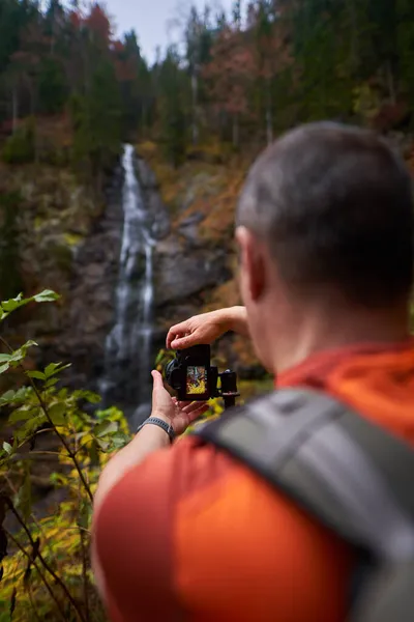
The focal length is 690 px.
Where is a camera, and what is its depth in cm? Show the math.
Pixel: (200, 376)
Edge pixels: (169, 363), (237, 395)
Apparent span = sqrt((237 - 169)^2 + (395 - 363)^2) = 75 px
Physical span: about 15.3 cm
Depth = focal length * physical span / apparent span = 690 * 15.3 / 75 = 140.8 cm
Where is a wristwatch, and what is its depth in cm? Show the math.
Pixel: (160, 425)
Edge pixels: (144, 421), (175, 434)
Apparent span = sqrt((175 - 144)^2 + (434 - 421)^2) = 34 px
Physical span: about 5.8 cm
Depth = focal length * physical span / apparent span = 690 * 5.8 / 34 = 117.7 cm
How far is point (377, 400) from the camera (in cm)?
83.0
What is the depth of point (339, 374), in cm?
86.4
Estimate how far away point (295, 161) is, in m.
0.923
